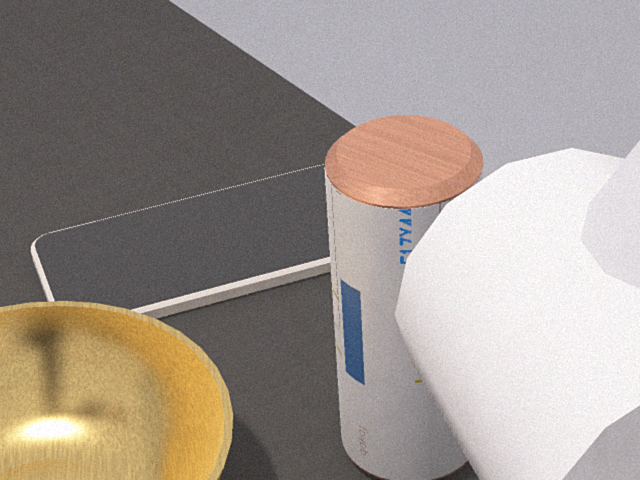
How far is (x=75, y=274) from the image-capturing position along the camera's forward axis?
0.665m

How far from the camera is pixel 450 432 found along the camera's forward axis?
0.548 m

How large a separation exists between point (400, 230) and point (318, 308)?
0.166 metres

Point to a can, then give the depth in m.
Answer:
(368,259), 0.500 m

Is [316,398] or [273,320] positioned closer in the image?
[316,398]

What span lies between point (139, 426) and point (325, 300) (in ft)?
0.374

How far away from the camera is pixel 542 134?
2350mm

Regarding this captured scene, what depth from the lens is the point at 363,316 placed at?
51.7cm

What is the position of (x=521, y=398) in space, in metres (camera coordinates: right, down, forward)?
(0.047, 0.037, 0.349)

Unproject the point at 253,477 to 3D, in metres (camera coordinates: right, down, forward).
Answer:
(-0.025, 0.090, 0.571)

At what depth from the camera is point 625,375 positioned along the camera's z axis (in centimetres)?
33.2

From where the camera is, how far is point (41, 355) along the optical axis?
0.592m

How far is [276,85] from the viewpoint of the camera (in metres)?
0.803

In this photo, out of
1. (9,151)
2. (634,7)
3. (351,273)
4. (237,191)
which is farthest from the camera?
(634,7)

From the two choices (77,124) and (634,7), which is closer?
(77,124)

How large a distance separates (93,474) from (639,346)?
0.954 feet

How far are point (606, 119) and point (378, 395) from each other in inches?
75.00

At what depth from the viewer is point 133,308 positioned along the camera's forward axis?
25.33 inches
